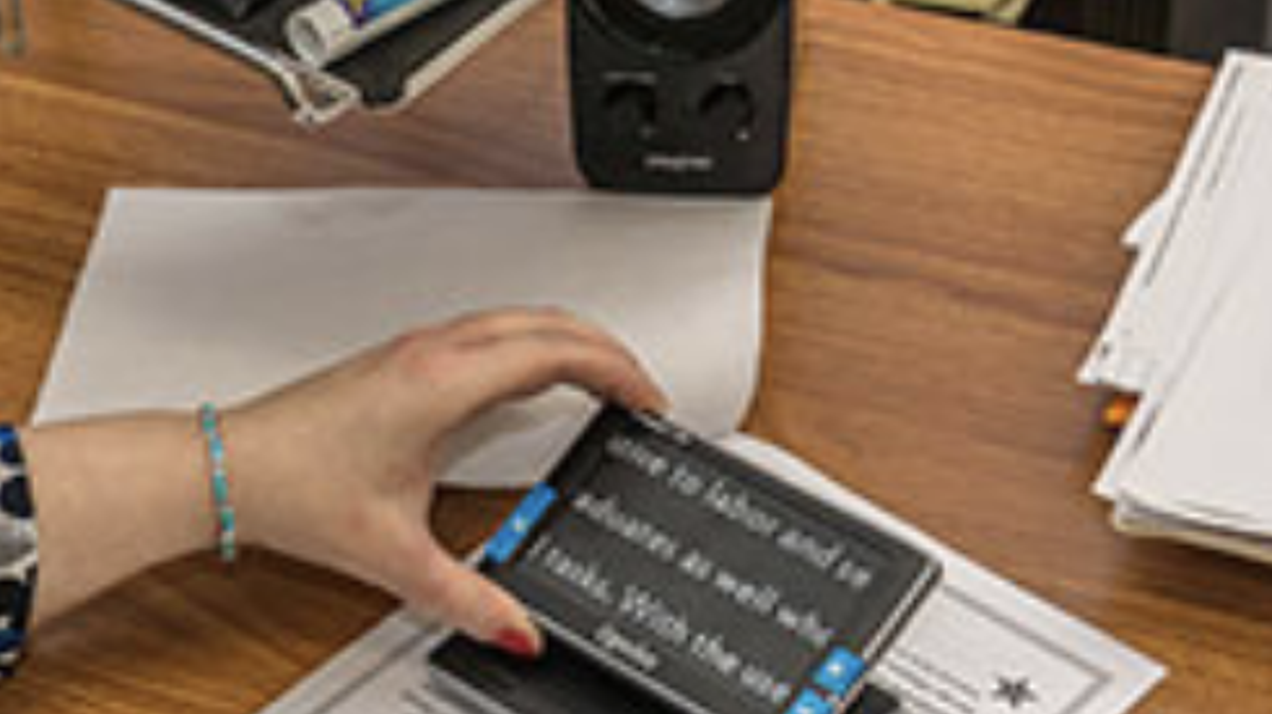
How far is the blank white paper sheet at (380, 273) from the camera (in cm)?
111.4
